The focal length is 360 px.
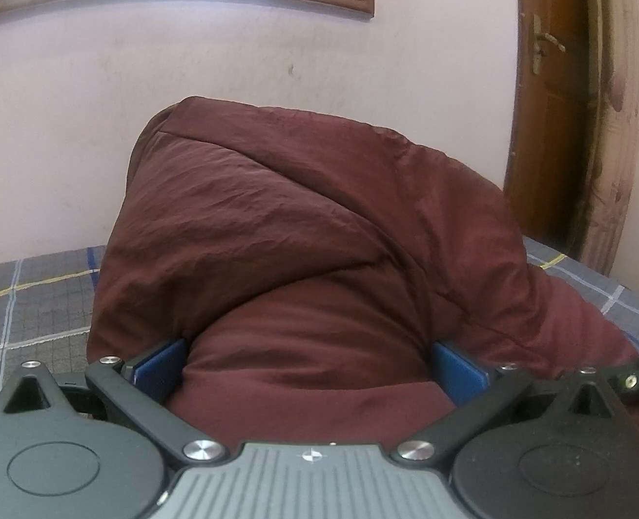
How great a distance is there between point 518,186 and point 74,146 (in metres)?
0.997

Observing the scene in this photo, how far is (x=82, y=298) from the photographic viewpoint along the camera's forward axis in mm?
318

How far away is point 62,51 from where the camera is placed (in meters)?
0.301

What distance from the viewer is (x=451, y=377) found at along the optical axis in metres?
0.115

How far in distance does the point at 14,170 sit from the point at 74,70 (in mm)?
141

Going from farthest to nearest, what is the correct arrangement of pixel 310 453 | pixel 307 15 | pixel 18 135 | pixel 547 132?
1. pixel 547 132
2. pixel 307 15
3. pixel 18 135
4. pixel 310 453

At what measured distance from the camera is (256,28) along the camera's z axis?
0.429 metres

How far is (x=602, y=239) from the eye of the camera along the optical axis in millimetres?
1061

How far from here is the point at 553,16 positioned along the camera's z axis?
757 millimetres

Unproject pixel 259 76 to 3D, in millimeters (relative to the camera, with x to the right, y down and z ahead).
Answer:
(-82, -252, 457)

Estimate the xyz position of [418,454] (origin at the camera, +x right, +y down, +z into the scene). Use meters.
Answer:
(0.019, 0.037, 0.061)

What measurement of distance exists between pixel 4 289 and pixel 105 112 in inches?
9.61

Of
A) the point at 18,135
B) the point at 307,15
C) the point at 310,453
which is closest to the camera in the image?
the point at 310,453

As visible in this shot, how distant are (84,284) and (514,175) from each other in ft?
3.174

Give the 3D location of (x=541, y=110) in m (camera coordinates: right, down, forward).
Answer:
(0.641, -0.428, 0.851)

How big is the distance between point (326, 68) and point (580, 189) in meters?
1.078

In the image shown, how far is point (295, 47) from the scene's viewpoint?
1.540 ft

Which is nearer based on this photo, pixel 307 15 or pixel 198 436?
pixel 198 436

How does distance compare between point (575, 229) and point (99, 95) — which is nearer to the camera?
point (99, 95)

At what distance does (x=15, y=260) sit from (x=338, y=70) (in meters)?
0.543

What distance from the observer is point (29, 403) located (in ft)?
0.232

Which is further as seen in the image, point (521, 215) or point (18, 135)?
point (521, 215)

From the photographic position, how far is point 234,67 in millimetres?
433
